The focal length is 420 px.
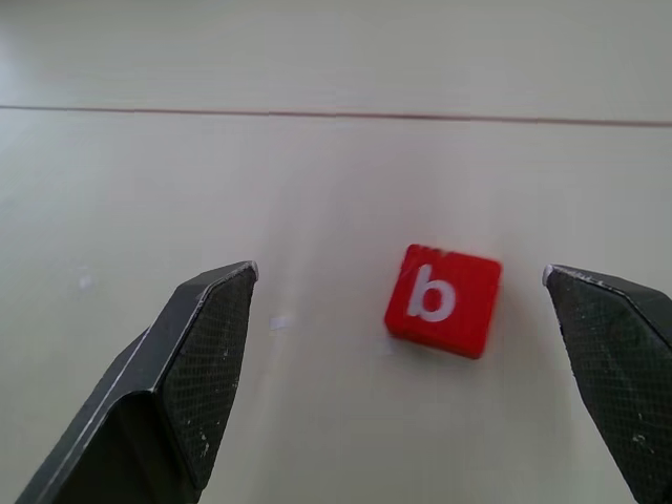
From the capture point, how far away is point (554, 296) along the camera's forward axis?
0.315ft

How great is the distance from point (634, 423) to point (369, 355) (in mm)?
70

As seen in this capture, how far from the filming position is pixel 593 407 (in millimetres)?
79

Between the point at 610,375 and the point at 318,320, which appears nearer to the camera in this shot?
the point at 610,375

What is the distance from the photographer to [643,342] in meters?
0.067

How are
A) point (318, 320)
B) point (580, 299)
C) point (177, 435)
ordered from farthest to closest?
point (318, 320) → point (580, 299) → point (177, 435)

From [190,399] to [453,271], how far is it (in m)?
0.088

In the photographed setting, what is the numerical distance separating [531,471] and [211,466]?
0.066m

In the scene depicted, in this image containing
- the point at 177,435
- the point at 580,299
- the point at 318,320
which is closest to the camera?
the point at 177,435

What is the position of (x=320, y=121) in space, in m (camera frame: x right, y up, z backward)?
(-0.004, 0.058, -0.184)

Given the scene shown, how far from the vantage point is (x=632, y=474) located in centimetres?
6.8

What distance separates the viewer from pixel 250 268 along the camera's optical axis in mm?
99

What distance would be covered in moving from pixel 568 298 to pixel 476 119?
100 mm

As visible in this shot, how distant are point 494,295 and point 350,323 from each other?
0.044m

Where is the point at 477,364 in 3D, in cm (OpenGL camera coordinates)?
(4.1, -3.2, -11.7)

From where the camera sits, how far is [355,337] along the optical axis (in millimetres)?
129

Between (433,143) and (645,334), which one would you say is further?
(433,143)

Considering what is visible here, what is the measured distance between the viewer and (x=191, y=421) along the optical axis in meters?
0.064

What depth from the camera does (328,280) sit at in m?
0.142

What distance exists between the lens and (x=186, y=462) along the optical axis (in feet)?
0.206

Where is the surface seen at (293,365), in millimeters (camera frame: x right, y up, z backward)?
(-11, -35, -126)
